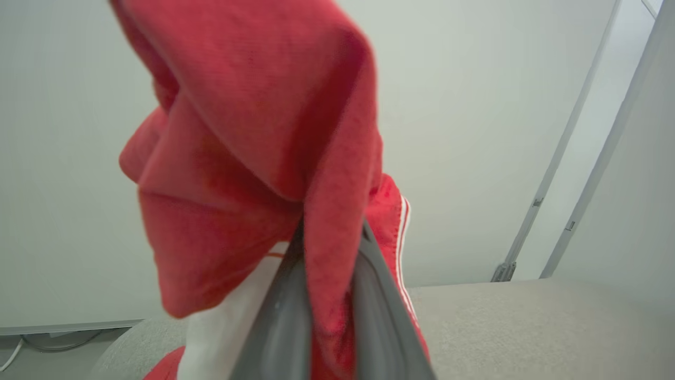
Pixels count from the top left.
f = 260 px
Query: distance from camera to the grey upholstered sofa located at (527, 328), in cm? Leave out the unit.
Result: 40.1
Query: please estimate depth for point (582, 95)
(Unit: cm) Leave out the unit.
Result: 76.3
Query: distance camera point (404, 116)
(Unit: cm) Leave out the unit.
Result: 63.4
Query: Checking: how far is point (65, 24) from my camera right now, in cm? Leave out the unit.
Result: 35.9
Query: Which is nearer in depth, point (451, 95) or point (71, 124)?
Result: point (71, 124)
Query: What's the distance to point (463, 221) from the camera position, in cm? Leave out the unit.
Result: 86.3
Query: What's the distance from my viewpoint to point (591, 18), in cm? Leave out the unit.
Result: 75.9
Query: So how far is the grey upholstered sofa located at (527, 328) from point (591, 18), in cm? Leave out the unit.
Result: 98.8
